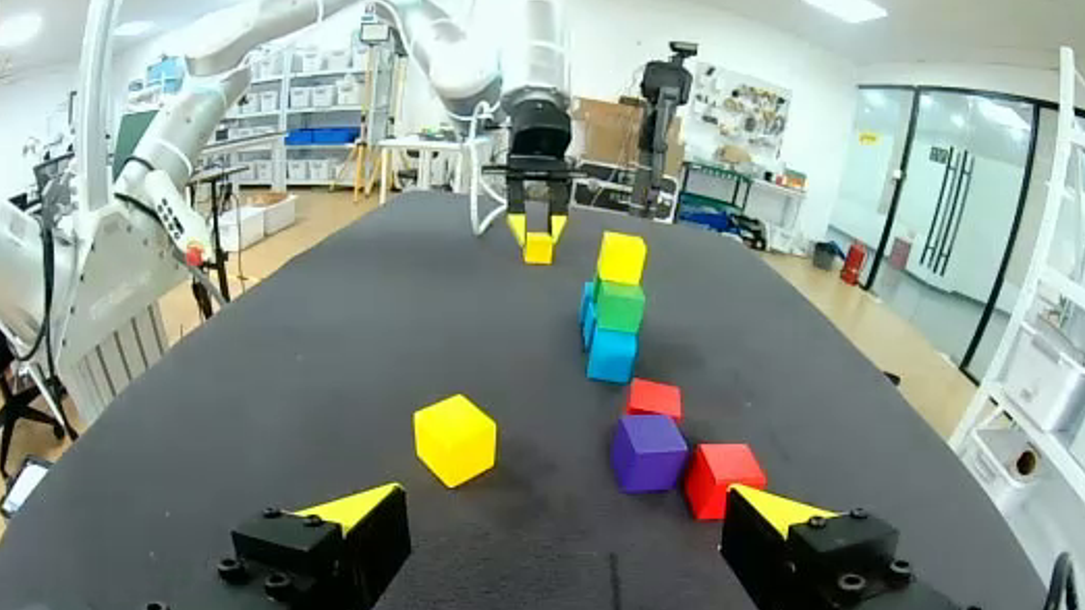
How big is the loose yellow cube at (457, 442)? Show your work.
Actual span: about 4.3 cm
Edge pixels: (438, 402), (476, 479)
Apparent span = sqrt((476 - 438)^2 + (479 - 402)^2) = 86 px
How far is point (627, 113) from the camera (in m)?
3.973
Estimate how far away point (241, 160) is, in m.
3.703
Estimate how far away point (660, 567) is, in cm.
18.1
